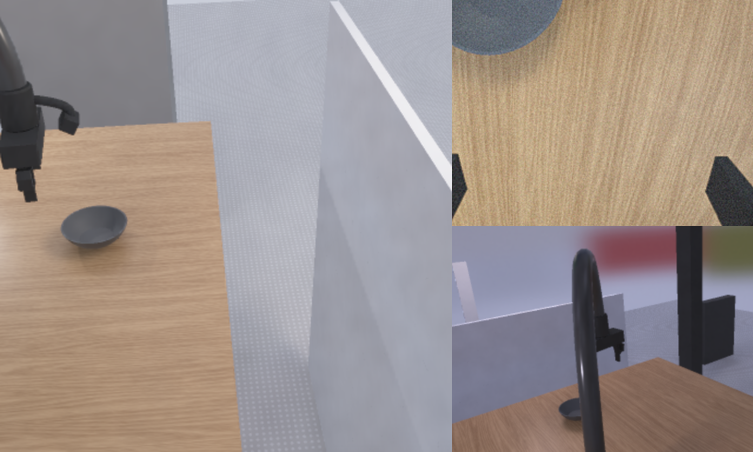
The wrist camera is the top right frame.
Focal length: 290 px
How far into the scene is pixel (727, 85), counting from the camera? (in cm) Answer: 28.6 centimetres
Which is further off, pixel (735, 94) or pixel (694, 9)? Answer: Pixel (735, 94)
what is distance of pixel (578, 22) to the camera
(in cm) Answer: 25.0 centimetres
